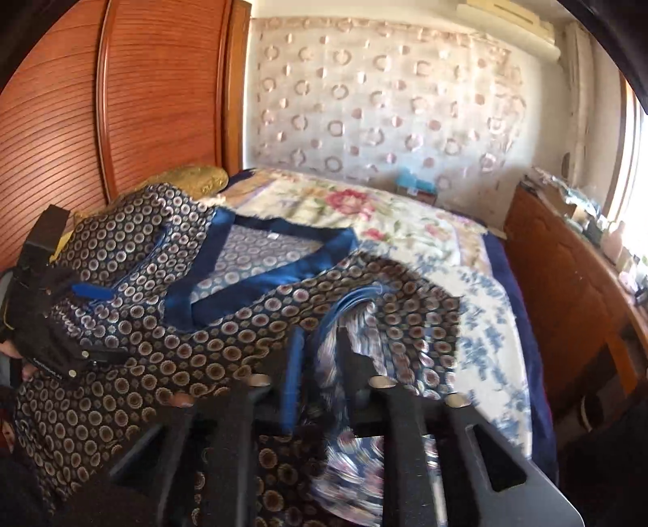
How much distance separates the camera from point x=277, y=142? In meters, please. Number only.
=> 1.968
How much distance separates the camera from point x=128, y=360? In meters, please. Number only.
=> 0.169
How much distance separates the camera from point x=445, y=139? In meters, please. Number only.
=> 1.517
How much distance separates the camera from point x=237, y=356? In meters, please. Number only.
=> 0.197
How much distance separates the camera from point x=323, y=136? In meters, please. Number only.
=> 1.825
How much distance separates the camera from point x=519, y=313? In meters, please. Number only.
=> 0.626
